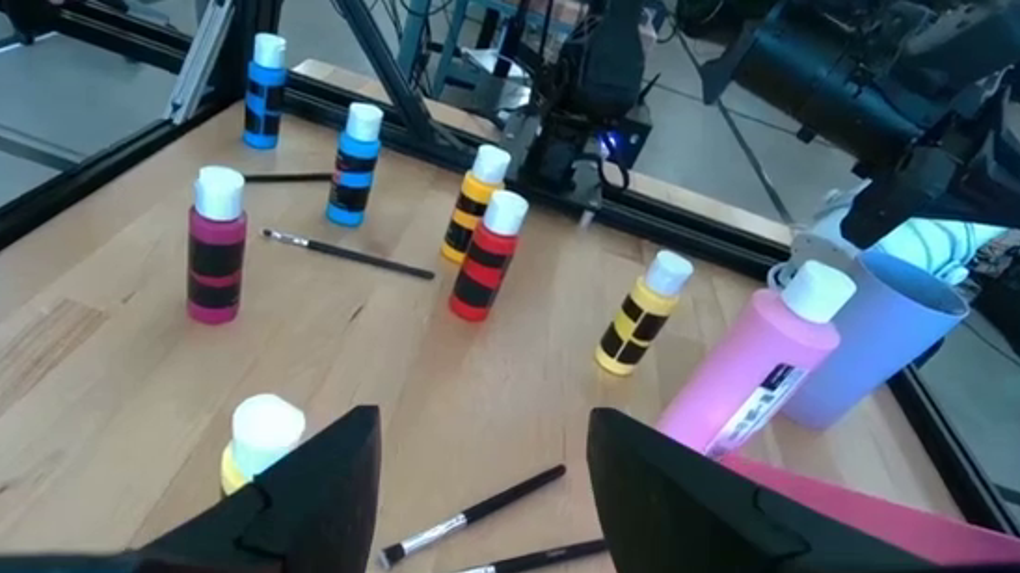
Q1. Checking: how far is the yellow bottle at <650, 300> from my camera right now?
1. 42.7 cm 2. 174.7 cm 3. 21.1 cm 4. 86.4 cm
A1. 1

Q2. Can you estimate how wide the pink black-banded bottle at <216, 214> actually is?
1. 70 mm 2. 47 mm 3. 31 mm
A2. 3

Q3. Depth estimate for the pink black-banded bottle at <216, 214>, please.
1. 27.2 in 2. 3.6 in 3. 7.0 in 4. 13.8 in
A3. 4

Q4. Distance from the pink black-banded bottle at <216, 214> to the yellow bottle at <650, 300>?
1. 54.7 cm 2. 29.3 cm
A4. 2

